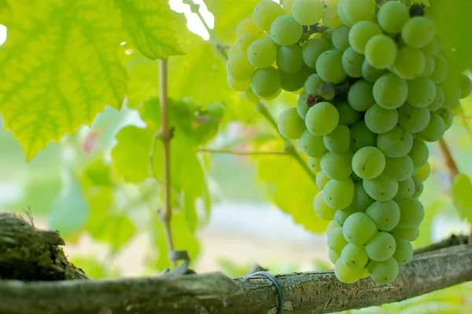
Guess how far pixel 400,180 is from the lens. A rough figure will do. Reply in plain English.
Pixel 400,180 is at a depth of 33 centimeters.
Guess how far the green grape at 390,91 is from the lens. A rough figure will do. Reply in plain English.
The green grape at 390,91 is at a depth of 30 centimeters.
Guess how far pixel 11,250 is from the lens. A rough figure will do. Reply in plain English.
Pixel 11,250 is at a depth of 30 centimeters.
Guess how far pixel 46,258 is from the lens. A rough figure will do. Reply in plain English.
Pixel 46,258 is at a depth of 31 centimeters.
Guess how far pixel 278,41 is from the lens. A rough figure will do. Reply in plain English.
Pixel 278,41 is at a depth of 33 centimeters.
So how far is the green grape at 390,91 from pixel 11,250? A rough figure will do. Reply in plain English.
The estimated distance from pixel 11,250 to the green grape at 390,91 is 17 centimeters.
